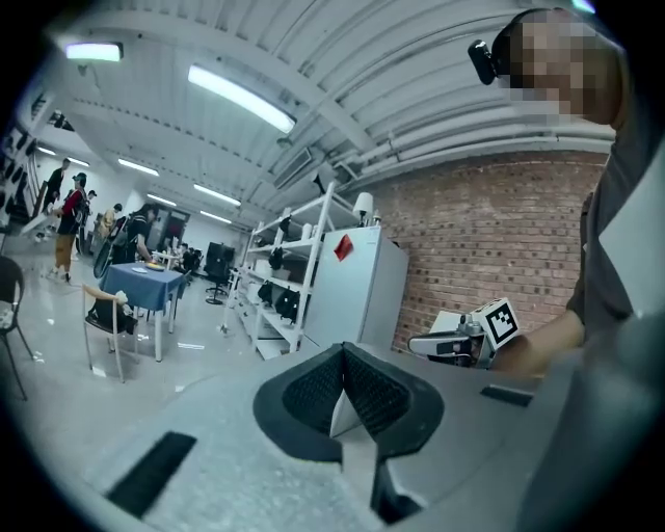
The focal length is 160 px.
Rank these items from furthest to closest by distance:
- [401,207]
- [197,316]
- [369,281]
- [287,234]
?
[197,316]
[287,234]
[401,207]
[369,281]

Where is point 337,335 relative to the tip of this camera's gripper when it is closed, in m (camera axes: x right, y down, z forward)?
(-0.013, 0.379, 0.837)

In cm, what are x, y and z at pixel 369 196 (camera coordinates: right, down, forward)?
(24.9, -55.8, 117.8)

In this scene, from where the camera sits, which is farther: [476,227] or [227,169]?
[227,169]

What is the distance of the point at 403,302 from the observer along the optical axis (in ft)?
4.23

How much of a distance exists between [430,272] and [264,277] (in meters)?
1.93

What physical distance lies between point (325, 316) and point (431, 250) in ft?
3.32

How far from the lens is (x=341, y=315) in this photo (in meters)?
0.96

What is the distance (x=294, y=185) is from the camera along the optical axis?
241.1cm

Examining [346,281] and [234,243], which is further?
[234,243]

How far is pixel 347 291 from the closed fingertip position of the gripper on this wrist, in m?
0.87

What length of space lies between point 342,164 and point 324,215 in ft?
3.01

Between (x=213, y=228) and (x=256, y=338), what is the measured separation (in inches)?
187.72

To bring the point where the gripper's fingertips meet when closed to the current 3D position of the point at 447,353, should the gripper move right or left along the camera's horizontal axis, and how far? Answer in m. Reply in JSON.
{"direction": "right", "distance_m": 0.178}

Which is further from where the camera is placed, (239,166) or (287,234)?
(239,166)

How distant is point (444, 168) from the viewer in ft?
4.06

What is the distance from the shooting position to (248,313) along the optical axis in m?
2.09

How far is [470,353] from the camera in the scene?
20.4 centimetres

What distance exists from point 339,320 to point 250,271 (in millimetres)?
2378

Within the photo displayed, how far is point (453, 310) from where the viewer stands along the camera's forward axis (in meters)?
0.99

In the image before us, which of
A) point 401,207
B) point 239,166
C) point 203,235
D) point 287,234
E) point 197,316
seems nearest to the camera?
point 401,207

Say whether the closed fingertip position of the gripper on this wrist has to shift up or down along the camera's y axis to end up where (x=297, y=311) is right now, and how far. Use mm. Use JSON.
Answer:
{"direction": "down", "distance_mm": 299}

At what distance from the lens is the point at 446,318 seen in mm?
609

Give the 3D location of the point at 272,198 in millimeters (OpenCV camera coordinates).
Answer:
(-1682, -1755, 3697)

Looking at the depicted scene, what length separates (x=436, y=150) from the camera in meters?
1.13

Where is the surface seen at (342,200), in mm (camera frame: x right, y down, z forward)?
(41, -635, 1421)

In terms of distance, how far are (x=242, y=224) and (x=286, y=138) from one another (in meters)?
4.39
